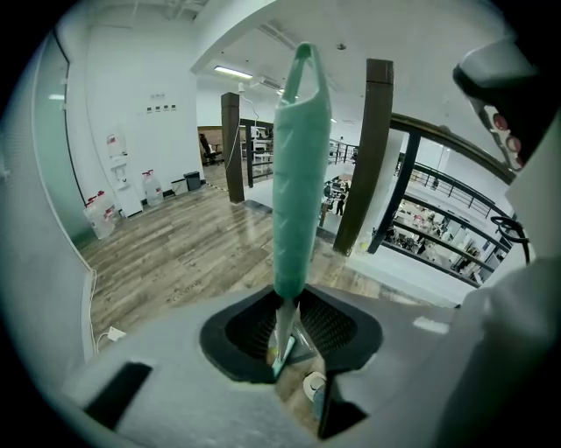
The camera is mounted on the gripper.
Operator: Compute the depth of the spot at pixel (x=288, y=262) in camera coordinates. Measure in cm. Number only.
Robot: 7.8
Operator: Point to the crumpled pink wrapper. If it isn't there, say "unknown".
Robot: unknown
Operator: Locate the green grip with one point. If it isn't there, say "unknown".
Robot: (x=301, y=175)
